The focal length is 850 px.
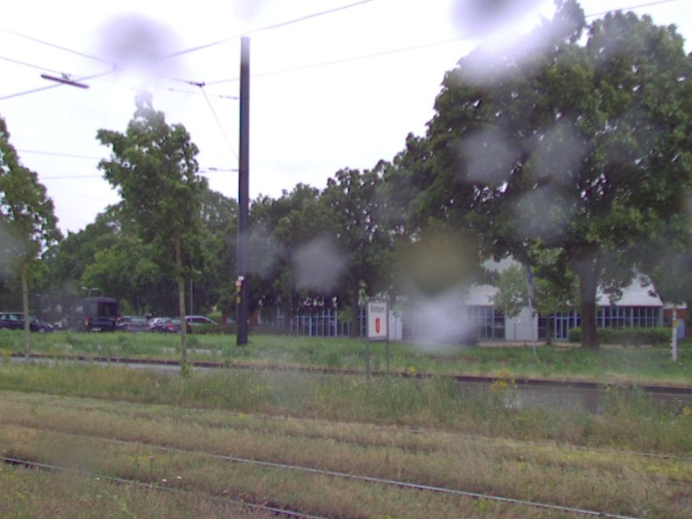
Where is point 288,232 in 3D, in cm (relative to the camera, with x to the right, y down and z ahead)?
(-316, -140, 4586)

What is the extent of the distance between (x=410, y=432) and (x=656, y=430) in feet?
9.29

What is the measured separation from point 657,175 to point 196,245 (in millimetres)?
16764

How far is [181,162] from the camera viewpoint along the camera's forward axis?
17.7 metres

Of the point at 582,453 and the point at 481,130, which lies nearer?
the point at 582,453

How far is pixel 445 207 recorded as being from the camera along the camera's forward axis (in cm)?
3407

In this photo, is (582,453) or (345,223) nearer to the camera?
(582,453)

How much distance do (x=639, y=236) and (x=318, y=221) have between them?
20.1m

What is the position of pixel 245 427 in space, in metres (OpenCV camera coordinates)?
(-1.35, 2.19, 11.08)

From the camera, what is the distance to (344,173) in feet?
154

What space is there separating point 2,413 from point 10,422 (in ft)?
2.59

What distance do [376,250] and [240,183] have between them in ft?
49.6

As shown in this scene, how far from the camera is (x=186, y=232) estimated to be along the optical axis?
57.3 feet

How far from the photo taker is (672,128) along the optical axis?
29.9 m

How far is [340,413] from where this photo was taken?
40.2ft

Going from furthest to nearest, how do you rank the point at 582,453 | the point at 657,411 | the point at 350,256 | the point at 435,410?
the point at 350,256 > the point at 435,410 > the point at 657,411 > the point at 582,453

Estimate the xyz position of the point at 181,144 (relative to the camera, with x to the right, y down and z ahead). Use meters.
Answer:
(-3.46, -2.33, 17.67)

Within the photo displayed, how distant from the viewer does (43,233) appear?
20.6 m

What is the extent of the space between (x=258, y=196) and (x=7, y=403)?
39.8 meters

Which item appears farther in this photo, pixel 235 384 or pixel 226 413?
pixel 235 384

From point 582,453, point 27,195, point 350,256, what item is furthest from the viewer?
point 350,256

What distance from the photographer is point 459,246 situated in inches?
1220

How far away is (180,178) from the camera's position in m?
17.5
